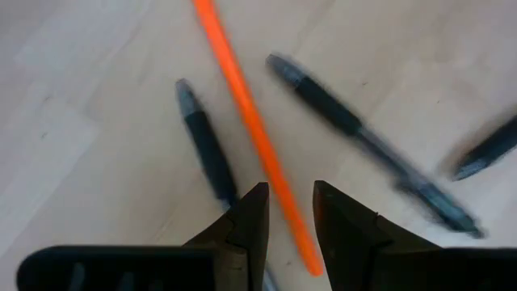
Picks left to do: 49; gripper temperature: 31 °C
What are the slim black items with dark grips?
Pens

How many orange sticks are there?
One

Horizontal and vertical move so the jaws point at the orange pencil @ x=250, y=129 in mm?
15 mm left, then 21 mm up

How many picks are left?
There are 49 picks left to do.

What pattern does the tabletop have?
Pale wood grain

